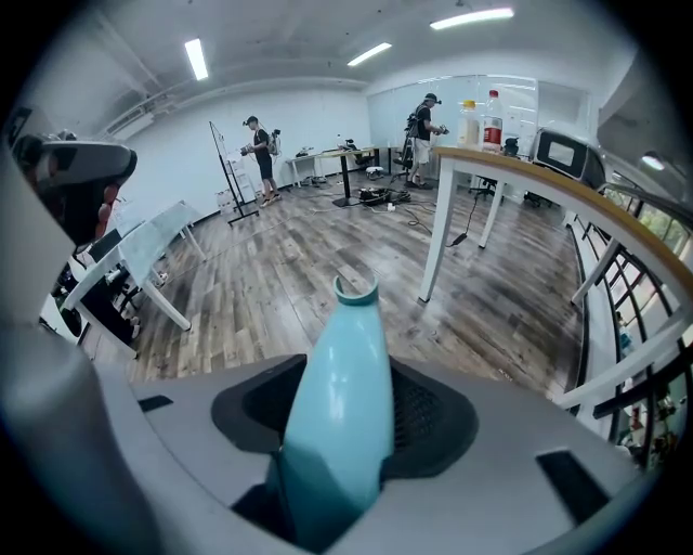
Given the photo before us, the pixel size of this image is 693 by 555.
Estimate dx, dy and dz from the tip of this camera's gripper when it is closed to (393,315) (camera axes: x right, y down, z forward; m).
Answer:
(0.270, 0.168, 0.773)

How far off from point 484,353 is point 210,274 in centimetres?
230.9

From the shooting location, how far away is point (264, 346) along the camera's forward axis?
2.697ft

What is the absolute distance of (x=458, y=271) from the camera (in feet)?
3.472

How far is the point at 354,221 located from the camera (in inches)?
73.51

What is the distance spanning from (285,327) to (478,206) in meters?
2.915

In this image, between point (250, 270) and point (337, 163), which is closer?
point (250, 270)

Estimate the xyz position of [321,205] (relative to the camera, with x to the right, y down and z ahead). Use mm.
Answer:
(-405, -1144, 2528)

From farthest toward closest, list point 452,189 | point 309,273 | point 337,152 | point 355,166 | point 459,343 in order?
point 355,166, point 337,152, point 309,273, point 459,343, point 452,189

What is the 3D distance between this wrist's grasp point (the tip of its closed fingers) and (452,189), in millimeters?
653

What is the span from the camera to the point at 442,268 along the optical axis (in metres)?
1.106

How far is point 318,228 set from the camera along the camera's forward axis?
185.4 centimetres

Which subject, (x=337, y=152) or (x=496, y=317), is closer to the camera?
(x=496, y=317)

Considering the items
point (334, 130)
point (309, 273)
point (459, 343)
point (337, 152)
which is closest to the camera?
point (459, 343)

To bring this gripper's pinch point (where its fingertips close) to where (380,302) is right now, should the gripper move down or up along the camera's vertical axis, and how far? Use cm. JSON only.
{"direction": "down", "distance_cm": 10.6}

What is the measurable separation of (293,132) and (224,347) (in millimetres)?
5103

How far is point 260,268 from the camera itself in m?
1.404

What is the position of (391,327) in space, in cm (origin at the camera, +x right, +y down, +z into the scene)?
(23.7, 27.1, 82.5)

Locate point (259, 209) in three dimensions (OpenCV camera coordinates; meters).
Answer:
(-1.775, -1.359, 3.014)

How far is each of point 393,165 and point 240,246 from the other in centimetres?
450.7

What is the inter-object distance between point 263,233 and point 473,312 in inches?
91.15

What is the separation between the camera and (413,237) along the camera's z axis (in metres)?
1.449

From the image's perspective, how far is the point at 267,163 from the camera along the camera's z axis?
2819 mm

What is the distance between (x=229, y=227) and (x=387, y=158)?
4435 mm

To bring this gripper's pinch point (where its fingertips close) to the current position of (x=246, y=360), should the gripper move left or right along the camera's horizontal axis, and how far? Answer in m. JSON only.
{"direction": "left", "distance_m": 0.537}

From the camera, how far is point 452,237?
4.555 feet
